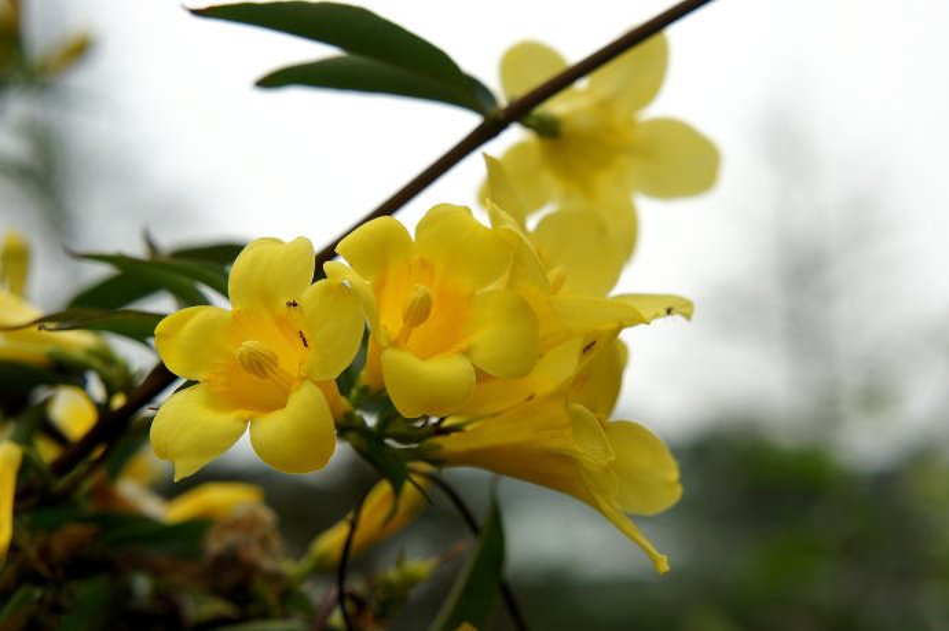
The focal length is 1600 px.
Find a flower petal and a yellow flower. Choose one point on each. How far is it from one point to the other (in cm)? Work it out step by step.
Flower petal: pixel (332, 327), depth ≈ 18.2 cm
Yellow flower: pixel (574, 459), depth ≈ 20.0 cm
Offset in the image plane ≈ 3.3 cm
Depth offset = 20.0 − 18.2 = 1.8 cm
Total distance = √(offset in the image plane² + depth offset²) = √(3.3² + 1.8²) = 3.8 cm
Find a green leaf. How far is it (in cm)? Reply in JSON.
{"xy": [370, 80], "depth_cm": 23.6}
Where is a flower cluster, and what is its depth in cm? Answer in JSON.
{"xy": [424, 356], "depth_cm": 19.5}
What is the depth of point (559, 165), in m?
0.26
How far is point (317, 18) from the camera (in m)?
0.22
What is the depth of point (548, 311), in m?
0.20
